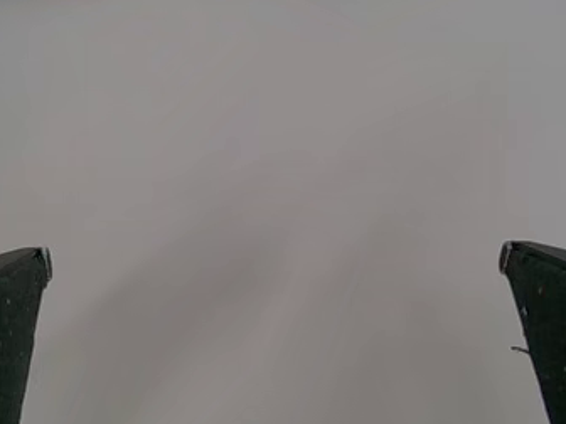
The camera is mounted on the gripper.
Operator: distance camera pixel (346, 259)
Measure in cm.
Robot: 18.7
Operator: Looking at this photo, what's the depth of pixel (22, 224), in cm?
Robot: 17.3
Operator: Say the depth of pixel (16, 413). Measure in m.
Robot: 0.085
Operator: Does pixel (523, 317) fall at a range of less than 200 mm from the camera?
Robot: Yep.
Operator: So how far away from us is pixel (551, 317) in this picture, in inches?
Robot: 3.6
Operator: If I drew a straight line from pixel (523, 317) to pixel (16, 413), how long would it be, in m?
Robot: 0.073
